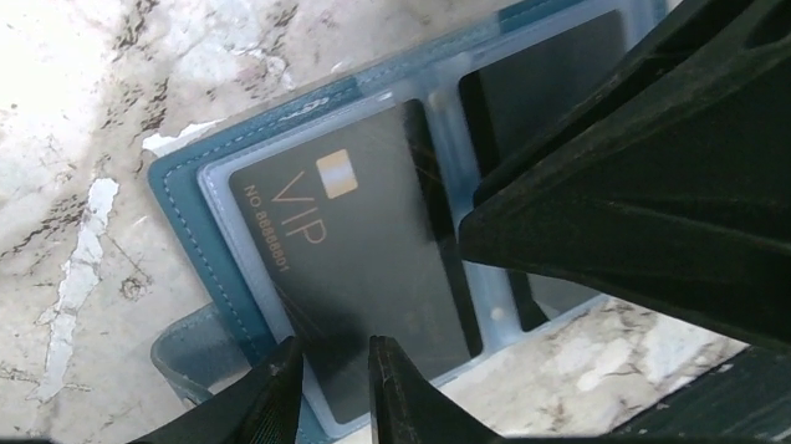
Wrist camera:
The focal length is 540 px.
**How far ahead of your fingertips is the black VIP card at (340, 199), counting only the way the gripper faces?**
Around 2.8 centimetres

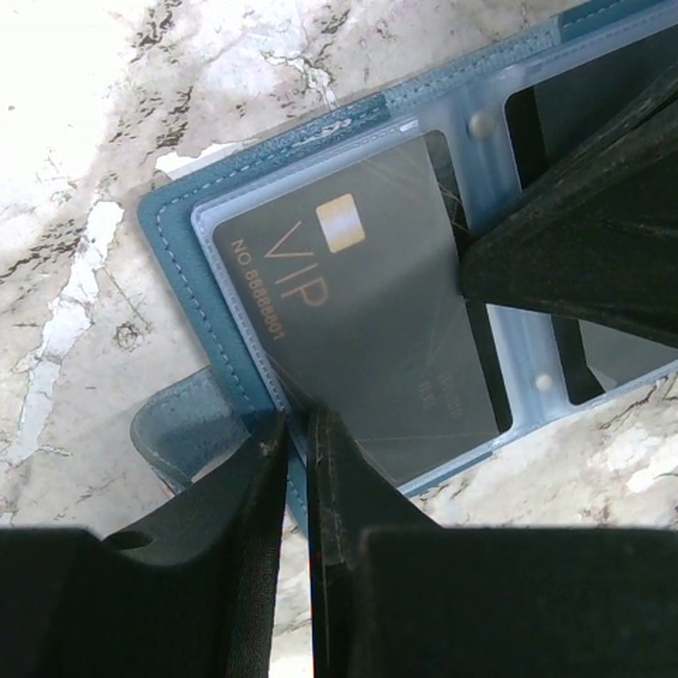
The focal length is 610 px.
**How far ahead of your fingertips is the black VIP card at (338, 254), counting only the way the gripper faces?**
Around 2.1 centimetres

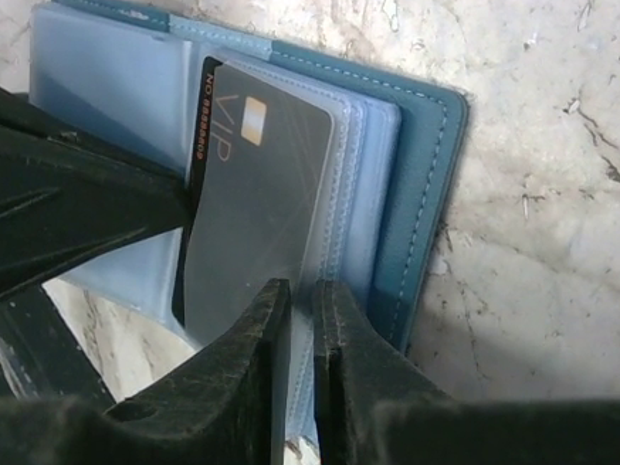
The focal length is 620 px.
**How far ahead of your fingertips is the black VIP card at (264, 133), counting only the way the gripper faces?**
Around 3.4 centimetres

